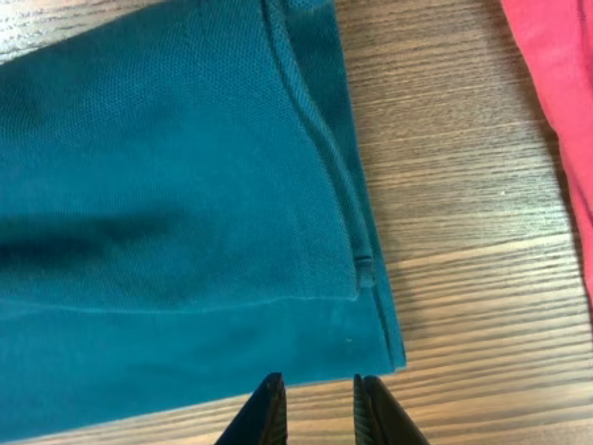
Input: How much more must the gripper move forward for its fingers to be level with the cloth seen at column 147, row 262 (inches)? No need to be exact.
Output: 3 inches
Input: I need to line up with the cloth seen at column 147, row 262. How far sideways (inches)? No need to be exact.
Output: left 3 inches
